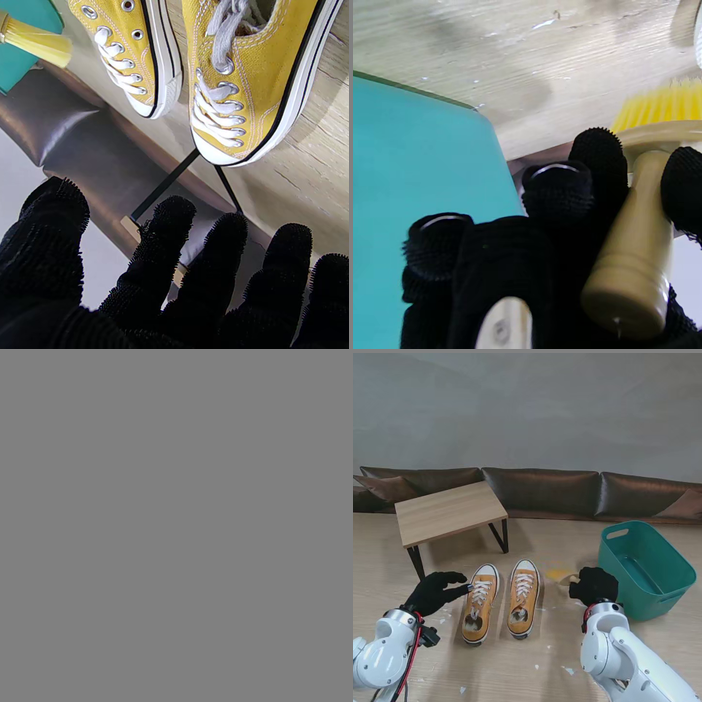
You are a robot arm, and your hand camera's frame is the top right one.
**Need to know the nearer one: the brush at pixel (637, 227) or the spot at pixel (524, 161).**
brush at pixel (637, 227)

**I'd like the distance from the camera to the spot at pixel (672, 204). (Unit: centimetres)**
7.3

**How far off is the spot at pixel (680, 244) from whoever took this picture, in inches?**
17.4

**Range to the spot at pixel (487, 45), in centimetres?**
16.2

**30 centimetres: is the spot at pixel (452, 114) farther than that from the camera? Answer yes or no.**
No.

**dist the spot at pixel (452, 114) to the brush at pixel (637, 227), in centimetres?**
17.7

